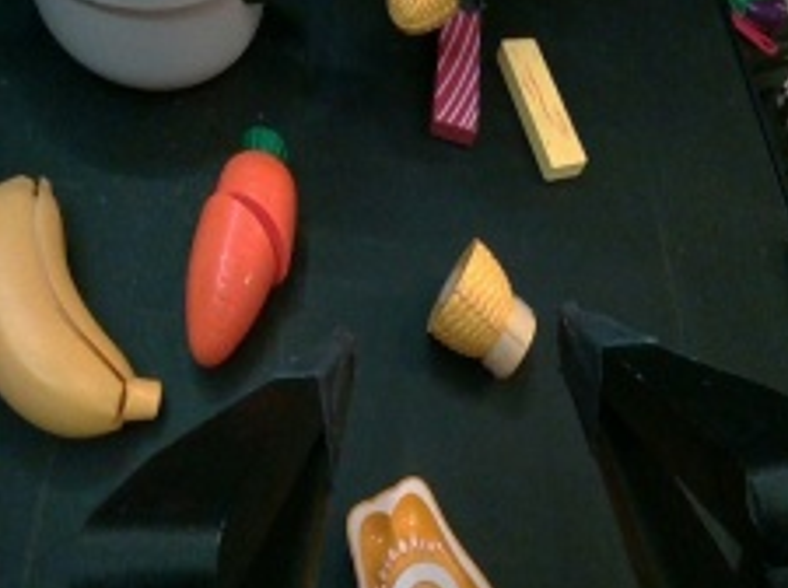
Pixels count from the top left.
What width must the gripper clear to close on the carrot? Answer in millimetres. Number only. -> 36
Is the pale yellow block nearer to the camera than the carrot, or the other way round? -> carrot
